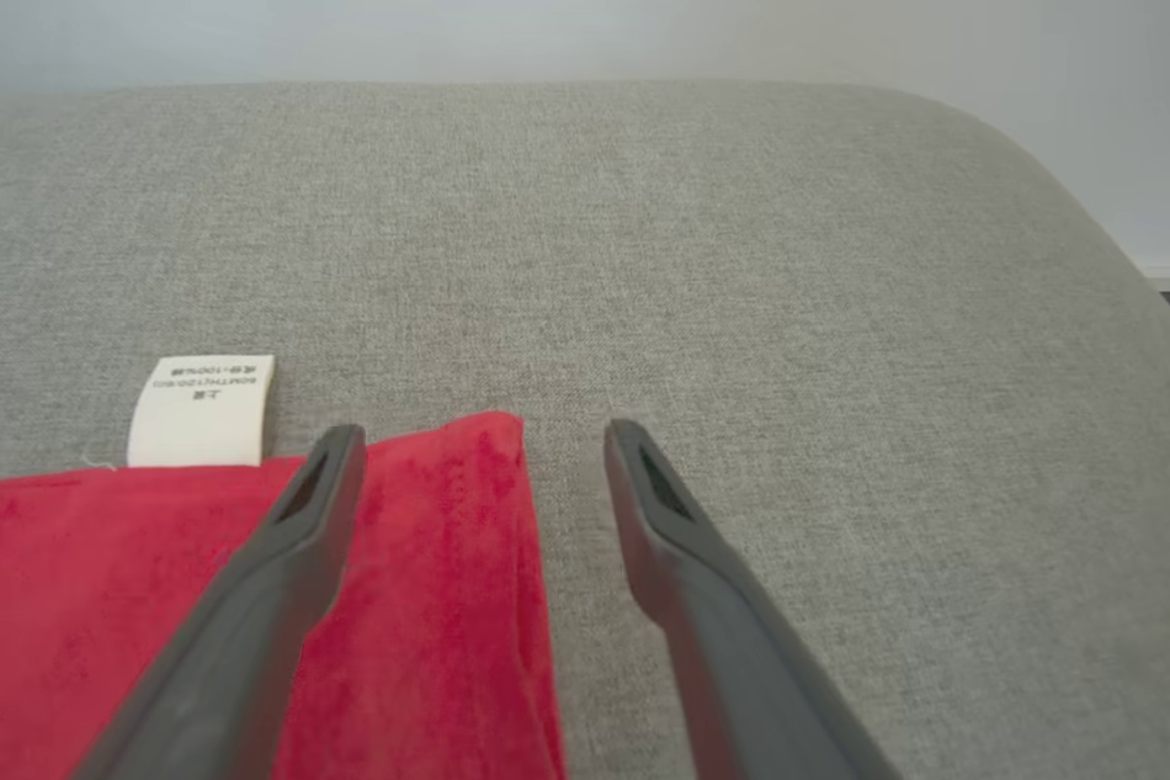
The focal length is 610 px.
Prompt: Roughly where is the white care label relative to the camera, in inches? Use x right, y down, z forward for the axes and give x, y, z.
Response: [-2.7, 0.2, 5.4]

